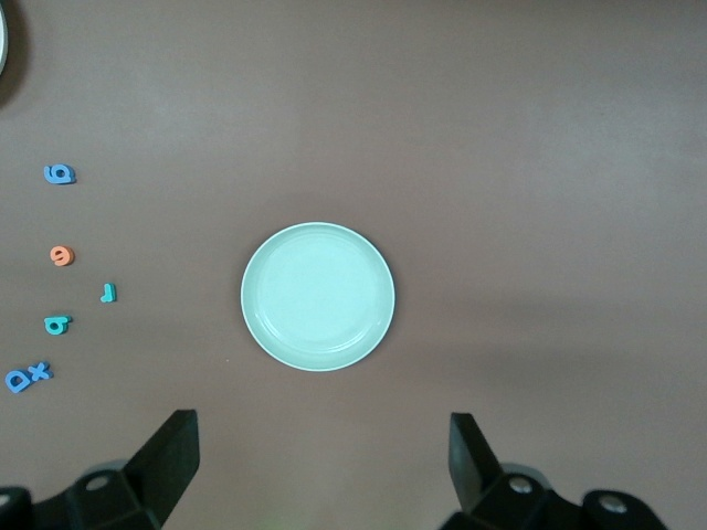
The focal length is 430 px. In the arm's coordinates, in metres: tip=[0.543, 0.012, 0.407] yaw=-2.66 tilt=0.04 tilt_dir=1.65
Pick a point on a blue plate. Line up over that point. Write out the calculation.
Blue plate: at (317, 292)
Spot straight below the gripper: (350, 264)
Gap right in the picture ≈ -0.044 m
Gap up in the picture ≈ -0.037 m
Picture right, in the arm's axes = (cos(yaw), sin(yaw)) = (cos(-2.66), sin(-2.66)) = (-0.886, -0.463)
Picture up, in the arm's axes = (-sin(yaw), cos(yaw)) = (0.463, -0.886)
Move = gap right × picture right + gap up × picture up = -0.044 × (-0.886, -0.463) + (-0.037) × (0.463, -0.886) = (0.022, 0.053) m
Target = tip + move = (0.543, 0.012) + (0.022, 0.053) = (0.565, 0.065) m
Distance to move = √(0.022² + 0.053²) = 0.057 m
Lined up before the move (within 0.02 m)? 0.057 ≥ 0.02, so no
